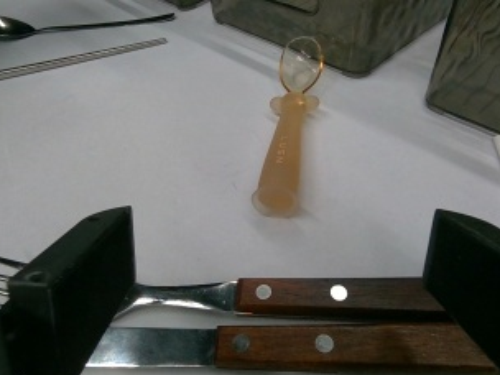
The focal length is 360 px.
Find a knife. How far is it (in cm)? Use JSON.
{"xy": [413, 349], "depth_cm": 11.1}
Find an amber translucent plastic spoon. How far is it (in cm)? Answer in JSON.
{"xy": [275, 201], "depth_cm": 15.8}
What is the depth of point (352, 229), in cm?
15.3
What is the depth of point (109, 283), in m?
0.078
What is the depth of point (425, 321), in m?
0.119
